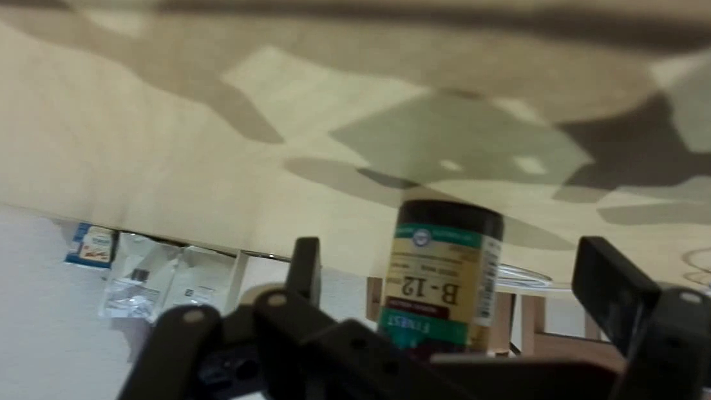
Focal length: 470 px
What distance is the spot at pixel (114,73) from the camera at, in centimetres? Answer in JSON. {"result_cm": 12.5}
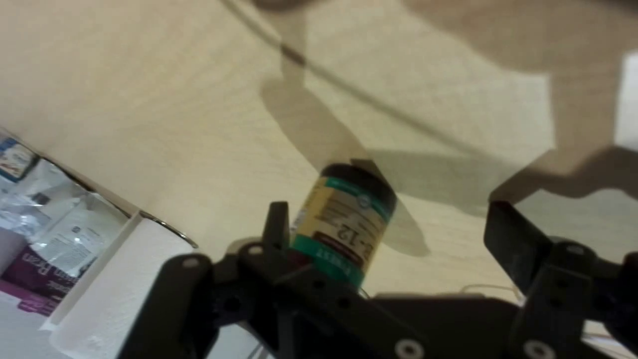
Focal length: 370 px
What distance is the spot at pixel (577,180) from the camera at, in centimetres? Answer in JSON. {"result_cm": 13.5}
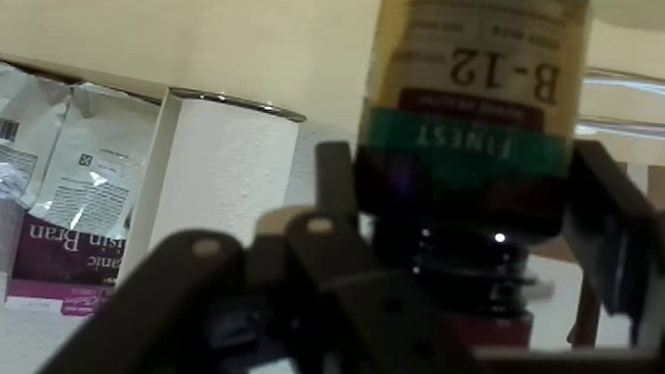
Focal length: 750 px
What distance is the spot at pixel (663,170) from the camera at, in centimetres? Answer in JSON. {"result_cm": 72.8}
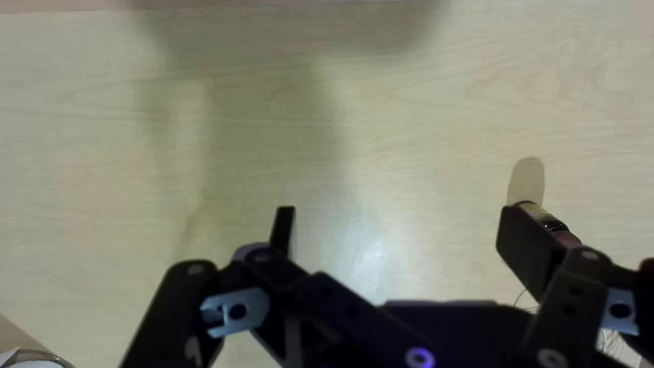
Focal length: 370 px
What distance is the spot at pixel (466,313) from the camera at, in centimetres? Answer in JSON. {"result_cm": 9.5}
